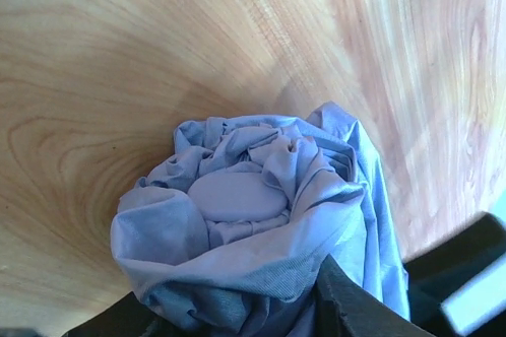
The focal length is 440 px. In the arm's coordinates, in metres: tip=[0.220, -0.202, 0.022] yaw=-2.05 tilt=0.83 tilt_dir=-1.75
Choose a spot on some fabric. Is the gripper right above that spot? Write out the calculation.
Fabric: at (222, 256)
Spot straight below the gripper: (213, 220)
Error right in the image ≈ -0.035 m (measured in the arm's xy plane; from this camera angle, the point appears right of the landing spot)
Error up in the image ≈ 0.038 m (measured in the arm's xy plane; from this camera angle, the point appears below the landing spot)
Image right, in the arm's axes = (cos(yaw), sin(yaw)) = (cos(-2.05), sin(-2.05)) = (-0.461, -0.887)
Image up, in the arm's axes = (-sin(yaw), cos(yaw)) = (0.887, -0.461)
Move = error right * image right + error up * image up = -0.035 * (-0.461, -0.887) + 0.038 * (0.887, -0.461) = (0.050, 0.014) m
New position = tip + move = (0.220, -0.202) + (0.050, 0.014) = (0.270, -0.188) m
Length of the move = sqrt(0.050^2 + 0.014^2) = 0.052 m
Lined up (within 0.02 m)? 0.052 >= 0.02, so no
